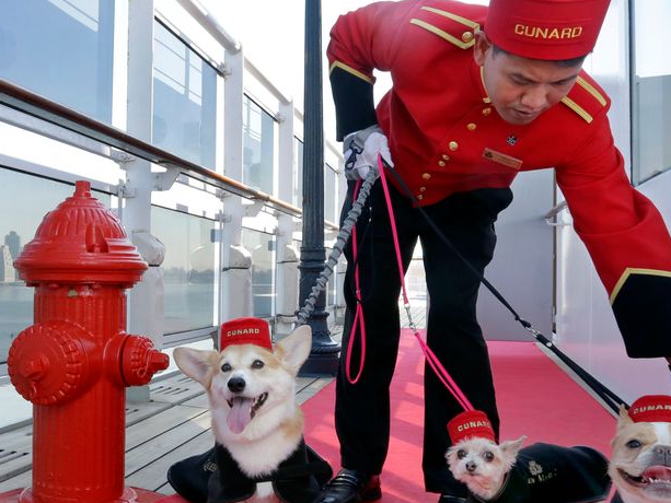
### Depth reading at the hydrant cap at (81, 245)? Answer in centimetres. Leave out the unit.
189

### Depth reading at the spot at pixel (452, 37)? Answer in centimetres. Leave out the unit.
170

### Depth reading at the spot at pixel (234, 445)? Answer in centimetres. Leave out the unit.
178

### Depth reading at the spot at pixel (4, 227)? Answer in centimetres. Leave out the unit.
283

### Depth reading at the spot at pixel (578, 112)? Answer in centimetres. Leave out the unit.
159

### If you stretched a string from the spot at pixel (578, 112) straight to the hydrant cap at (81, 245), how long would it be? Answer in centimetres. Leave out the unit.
111

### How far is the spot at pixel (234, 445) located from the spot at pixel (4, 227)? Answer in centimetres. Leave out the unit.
144

